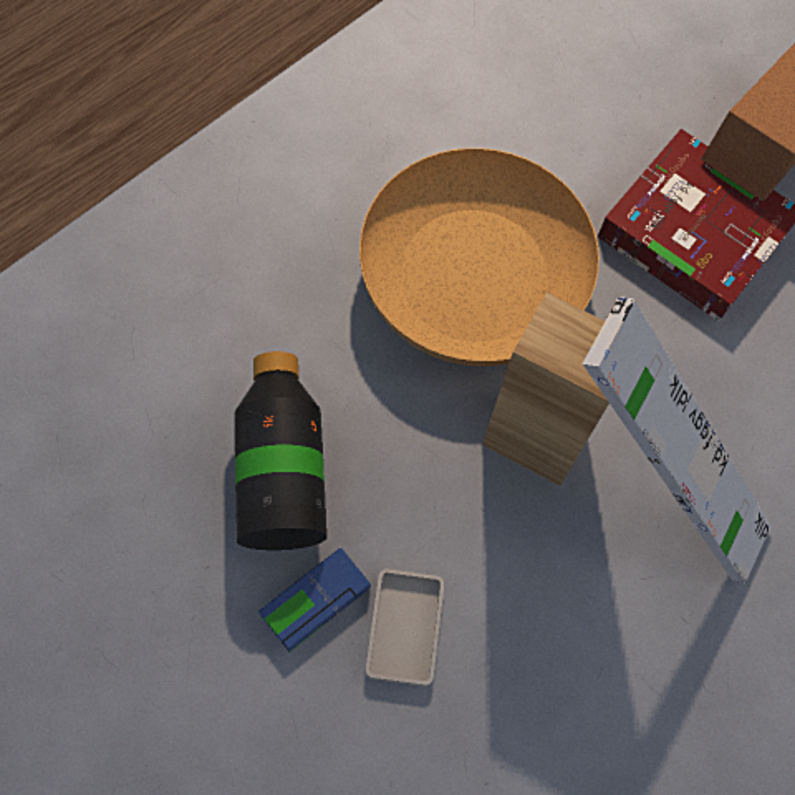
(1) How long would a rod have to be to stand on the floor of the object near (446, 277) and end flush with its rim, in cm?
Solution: 4
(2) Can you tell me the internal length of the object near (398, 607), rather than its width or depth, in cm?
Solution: 6
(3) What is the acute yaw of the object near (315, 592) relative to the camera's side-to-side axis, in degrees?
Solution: 39
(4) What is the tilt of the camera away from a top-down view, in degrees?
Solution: 21
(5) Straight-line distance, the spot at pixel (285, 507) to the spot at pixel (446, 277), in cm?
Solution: 22
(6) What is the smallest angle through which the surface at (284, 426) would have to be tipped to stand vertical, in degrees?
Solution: 79
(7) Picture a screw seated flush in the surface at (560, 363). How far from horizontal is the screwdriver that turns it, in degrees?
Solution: 89
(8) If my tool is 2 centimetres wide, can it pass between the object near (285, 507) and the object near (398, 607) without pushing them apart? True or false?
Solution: True.
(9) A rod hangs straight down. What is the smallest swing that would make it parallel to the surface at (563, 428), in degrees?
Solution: 0
